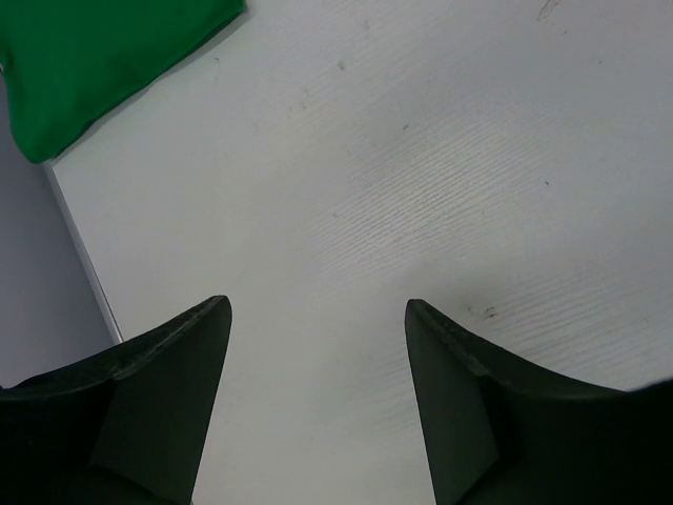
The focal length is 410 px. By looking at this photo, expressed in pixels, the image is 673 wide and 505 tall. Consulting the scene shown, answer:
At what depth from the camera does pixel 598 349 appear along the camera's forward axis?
0.236m

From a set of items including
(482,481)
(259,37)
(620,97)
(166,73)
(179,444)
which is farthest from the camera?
(166,73)

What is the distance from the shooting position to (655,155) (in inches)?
8.73

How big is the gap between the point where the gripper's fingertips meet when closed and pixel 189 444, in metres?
0.061

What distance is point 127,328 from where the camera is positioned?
35.8 cm

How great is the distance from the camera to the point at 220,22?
29.5 cm

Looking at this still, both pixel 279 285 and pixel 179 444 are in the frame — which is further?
pixel 279 285

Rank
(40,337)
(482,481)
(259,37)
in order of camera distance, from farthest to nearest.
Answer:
(40,337) > (259,37) > (482,481)

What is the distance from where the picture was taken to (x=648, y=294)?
0.742ft

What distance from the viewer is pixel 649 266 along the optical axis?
0.225m

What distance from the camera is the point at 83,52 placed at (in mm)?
326

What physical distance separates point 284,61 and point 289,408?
0.254 m

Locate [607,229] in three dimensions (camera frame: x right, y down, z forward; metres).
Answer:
(0.156, -0.017, 0.231)

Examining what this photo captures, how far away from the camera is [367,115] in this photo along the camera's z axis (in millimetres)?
275

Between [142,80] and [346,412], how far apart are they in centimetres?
30.1

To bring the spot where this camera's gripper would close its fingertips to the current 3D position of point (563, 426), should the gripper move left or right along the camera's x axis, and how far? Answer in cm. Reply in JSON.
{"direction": "right", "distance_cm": 3.5}

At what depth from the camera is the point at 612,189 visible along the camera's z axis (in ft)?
0.752

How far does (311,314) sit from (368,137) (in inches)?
5.08

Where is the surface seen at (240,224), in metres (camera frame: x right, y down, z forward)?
(-0.070, -0.026, 0.313)

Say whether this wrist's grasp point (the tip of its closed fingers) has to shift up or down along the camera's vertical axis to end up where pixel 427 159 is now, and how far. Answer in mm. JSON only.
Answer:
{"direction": "up", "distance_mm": 81}

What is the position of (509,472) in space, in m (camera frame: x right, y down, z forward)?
(0.030, 0.036, 0.069)

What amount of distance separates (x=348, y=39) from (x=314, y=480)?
0.315m

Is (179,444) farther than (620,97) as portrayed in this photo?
No

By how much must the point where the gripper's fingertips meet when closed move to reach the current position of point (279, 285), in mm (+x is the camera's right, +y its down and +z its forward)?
(-34, 3, 155)

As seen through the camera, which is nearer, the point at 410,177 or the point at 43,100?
the point at 410,177

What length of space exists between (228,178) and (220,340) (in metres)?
0.199

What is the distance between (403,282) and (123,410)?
8.51 inches
